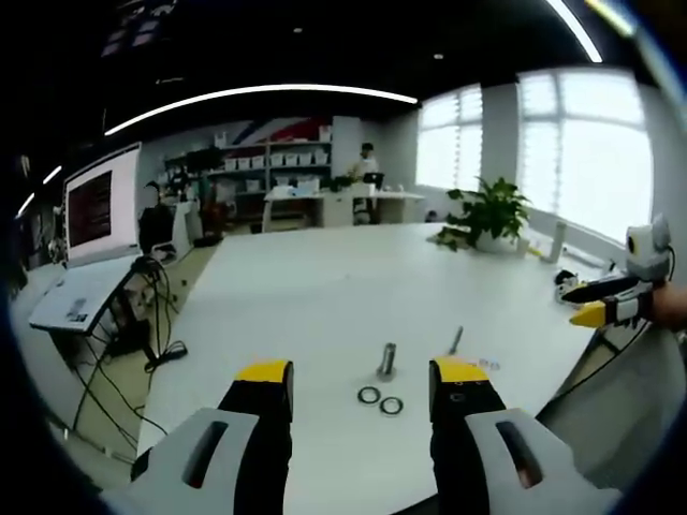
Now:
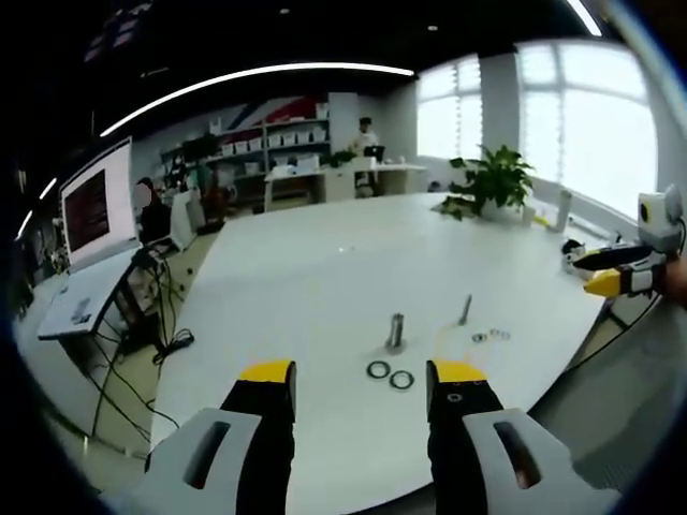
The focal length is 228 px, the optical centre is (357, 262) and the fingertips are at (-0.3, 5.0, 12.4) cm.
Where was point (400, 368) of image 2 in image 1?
[391, 394]
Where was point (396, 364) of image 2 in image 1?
[387, 390]
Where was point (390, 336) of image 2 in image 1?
[381, 363]
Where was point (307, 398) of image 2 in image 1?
[300, 417]
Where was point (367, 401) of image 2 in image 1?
[359, 424]
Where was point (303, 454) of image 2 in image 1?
[296, 468]
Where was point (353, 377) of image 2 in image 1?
[345, 400]
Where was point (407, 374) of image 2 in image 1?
[396, 400]
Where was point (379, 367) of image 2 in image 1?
[370, 393]
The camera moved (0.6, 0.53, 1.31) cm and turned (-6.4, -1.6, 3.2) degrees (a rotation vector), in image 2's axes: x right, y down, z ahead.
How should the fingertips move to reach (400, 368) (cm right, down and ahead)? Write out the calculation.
Same point in image 1: (391, 394)
Lens distortion: too large to triangulate
Depth by eye ≈ 30.6 cm
Right of the camera ≈ 6.3 cm
Down from the camera ≈ 15.6 cm
Offset = (right, down, depth) − fingertips = (6.3, 15.6, 30.6) − (-0.3, 5.0, 12.4) = (6.6, 10.6, 18.2) cm
Between the fingers? no
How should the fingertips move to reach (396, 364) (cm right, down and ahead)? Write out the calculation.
Same point in image 1: (387, 390)
Lens distortion: too large to triangulate
Depth by eye ≈ 31.3 cm
Right of the camera ≈ 5.8 cm
Down from the camera ≈ 15.2 cm
Offset = (right, down, depth) − fingertips = (5.8, 15.2, 31.3) − (-0.3, 5.0, 12.4) = (6.1, 10.2, 18.9) cm
Between the fingers? no
